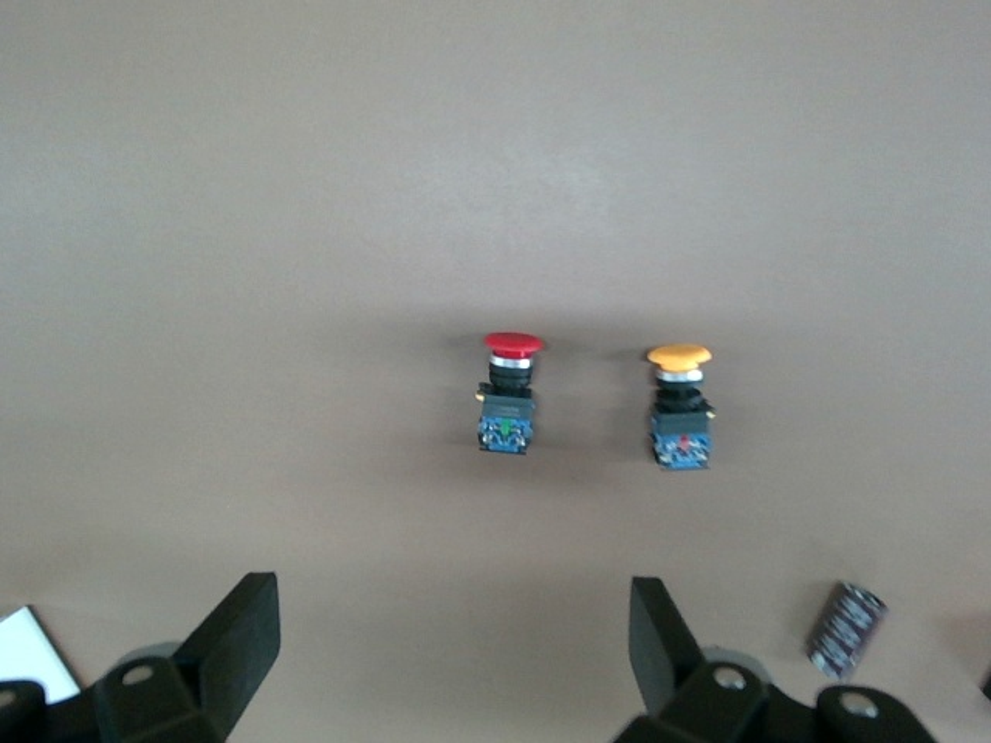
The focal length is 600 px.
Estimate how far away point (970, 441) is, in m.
0.406
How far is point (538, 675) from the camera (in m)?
0.466
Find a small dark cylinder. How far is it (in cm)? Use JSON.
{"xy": [844, 627], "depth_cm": 41.6}
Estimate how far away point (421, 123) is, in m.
0.392
